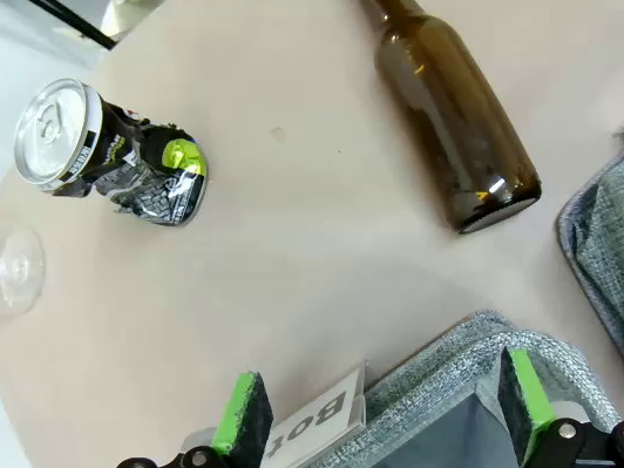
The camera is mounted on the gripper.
How far is it from the spot at pixel (x=97, y=128) over to the tan table near (x=306, y=239)? Answer in centimeters. Answer in a sentence.
The spot at pixel (x=97, y=128) and the tan table near (x=306, y=239) are 14.0 centimeters apart.
How far is it from the spot at pixel (x=183, y=275) over to the spot at pixel (x=164, y=414)? Answer in centimeters. Answer in a sentence.
The spot at pixel (x=183, y=275) and the spot at pixel (x=164, y=414) are 10.1 centimeters apart.
How far is it from the spot at pixel (x=327, y=39) over to the spot at pixel (x=99, y=371)? Answer in centimeters. Answer in a sentence.
The spot at pixel (x=327, y=39) and the spot at pixel (x=99, y=371) are 30.1 centimeters apart.
How far is it from the spot at pixel (x=83, y=226) over to the spot at pixel (x=17, y=425)? Answer in centimeters. Answer in a sentence.
The spot at pixel (x=83, y=226) and the spot at pixel (x=17, y=425) are 21.4 centimeters apart.
does the tan table near (x=306, y=239) sit further than 10 centimeters away from the lens
(Y/N)
Y
Guess how far the spot at pixel (x=327, y=39) is from the lens. Answer in centimeters. Answer in a sentence.
Along the camera's viewing axis, the spot at pixel (x=327, y=39) is 28.0 centimeters out.
The spot at pixel (x=97, y=128) and the spot at pixel (x=99, y=371): which of them is farther from the lens? Answer in a sentence.
Checking the spot at pixel (x=97, y=128) against the spot at pixel (x=99, y=371), the farther from the camera turns out to be the spot at pixel (x=99, y=371).
